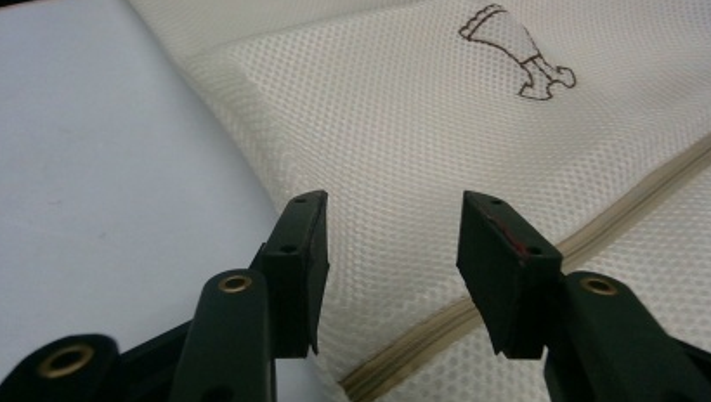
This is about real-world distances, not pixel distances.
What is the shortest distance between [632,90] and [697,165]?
0.216 ft

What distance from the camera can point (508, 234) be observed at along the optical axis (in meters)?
0.081

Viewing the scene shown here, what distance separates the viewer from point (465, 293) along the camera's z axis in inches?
5.40

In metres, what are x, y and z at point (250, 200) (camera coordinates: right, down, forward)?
(-0.049, 0.000, 0.176)

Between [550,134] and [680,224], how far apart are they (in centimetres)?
7.4

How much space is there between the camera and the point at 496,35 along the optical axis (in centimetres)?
23.8

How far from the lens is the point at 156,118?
20.8 cm

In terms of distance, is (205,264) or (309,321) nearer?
(309,321)

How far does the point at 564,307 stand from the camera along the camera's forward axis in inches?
2.70

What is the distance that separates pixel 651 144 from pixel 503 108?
79 mm

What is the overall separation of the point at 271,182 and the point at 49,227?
0.099 m

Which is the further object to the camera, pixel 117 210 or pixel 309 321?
pixel 117 210

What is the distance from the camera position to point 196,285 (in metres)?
0.153

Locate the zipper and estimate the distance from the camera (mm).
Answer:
[599, 234], 167 mm

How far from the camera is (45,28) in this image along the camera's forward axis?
0.841 ft

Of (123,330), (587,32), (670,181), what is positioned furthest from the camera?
(587,32)

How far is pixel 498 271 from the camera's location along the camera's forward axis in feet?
0.269

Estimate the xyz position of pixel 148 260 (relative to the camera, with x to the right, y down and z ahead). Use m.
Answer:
(-0.087, 0.025, 0.158)

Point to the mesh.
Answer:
(382,123)
